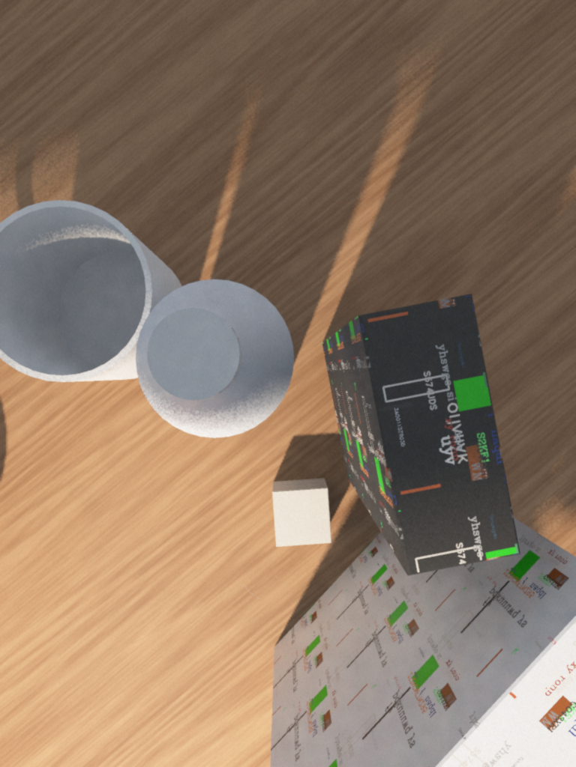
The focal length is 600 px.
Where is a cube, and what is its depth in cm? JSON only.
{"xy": [301, 512], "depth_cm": 36.2}
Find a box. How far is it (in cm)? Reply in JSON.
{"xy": [423, 433], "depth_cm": 20.3}
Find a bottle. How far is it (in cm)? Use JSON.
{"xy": [214, 358], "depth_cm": 19.4}
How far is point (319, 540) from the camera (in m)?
0.363
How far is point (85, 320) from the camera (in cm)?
38.9
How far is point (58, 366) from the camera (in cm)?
33.2
